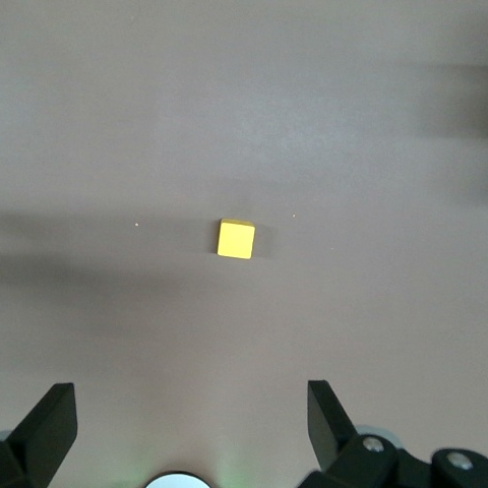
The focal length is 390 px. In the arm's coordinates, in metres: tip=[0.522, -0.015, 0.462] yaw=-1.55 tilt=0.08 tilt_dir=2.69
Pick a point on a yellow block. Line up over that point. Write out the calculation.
Yellow block: at (237, 233)
Going straight down, the gripper lands at: (218, 229)
Gap right in the image ≈ 0.028 m
Gap up in the image ≈ 0.000 m
Image right, in the arm's axes = (cos(yaw), sin(yaw)) = (cos(-1.55), sin(-1.55)) = (0.021, -1.000)
Image up, in the arm's axes = (-sin(yaw), cos(yaw)) = (1.000, 0.021)
Move = gap right * image right + gap up * image up = 0.028 * (0.021, -1.000) + 0.000 * (1.000, 0.021) = (0.001, -0.028) m
Target = tip + move = (0.522, -0.015) + (0.001, -0.028) = (0.523, -0.043) m
Distance to move = sqrt(0.001^2 + (-0.028)^2) = 0.028 m
Lined up before the move (within 0.02 m)? 0.028 >= 0.02, so no
